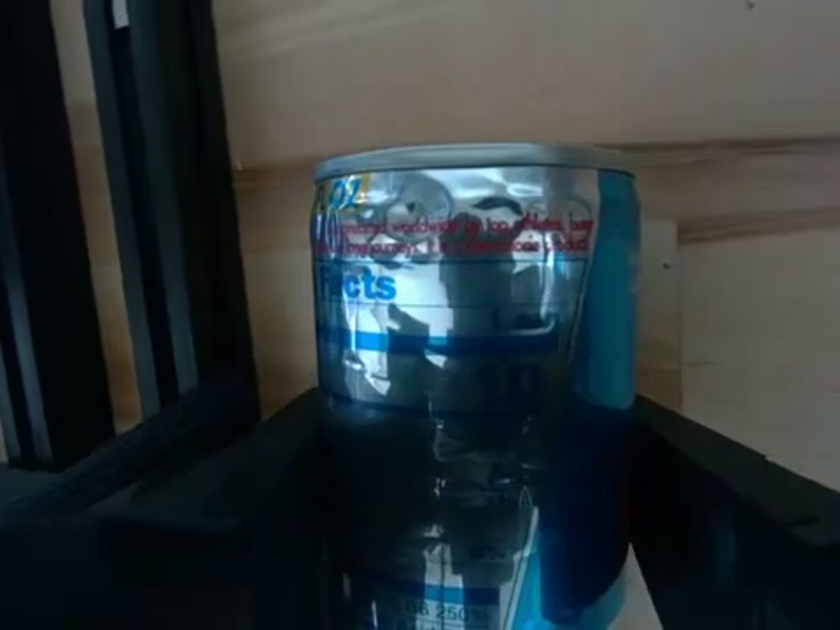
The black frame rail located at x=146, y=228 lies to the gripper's left.
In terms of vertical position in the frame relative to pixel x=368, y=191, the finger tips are further down.
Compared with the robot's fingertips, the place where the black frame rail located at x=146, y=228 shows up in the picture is higher.
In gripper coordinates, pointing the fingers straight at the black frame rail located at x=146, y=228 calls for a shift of 7.4 cm left and 3.1 cm up.
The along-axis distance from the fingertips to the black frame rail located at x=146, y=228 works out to 3.0 cm.
